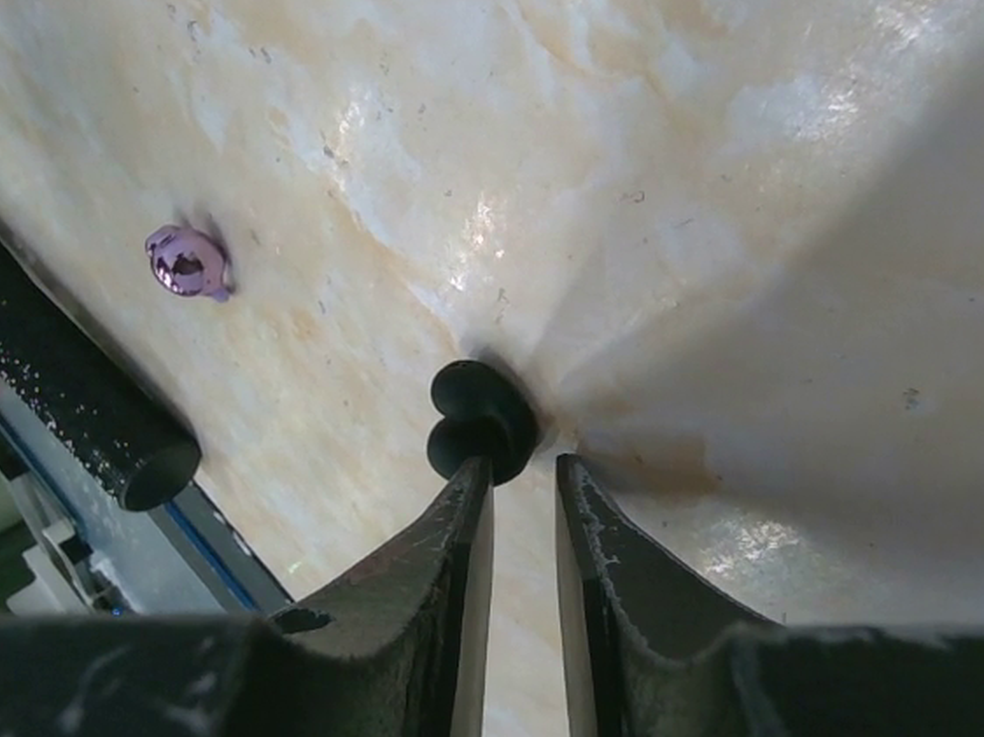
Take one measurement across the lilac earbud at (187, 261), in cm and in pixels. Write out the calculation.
Actual size ≈ 1.8 cm
Edge pixels: (183, 296), (192, 230)
Apparent size = √((192 − 183)² + (296 − 230)²) = 67 px
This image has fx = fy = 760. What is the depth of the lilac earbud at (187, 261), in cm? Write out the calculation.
Depth = focal length × actual size / apparent size = 760 × 1.8 / 67 = 20.4 cm
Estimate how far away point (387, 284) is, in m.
0.16
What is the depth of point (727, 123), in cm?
9.2
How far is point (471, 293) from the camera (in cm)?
14.4
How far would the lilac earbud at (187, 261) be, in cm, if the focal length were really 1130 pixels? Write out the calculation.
Depth = focal length × actual size / apparent size = 1130 × 1.8 / 67 = 30.4 cm
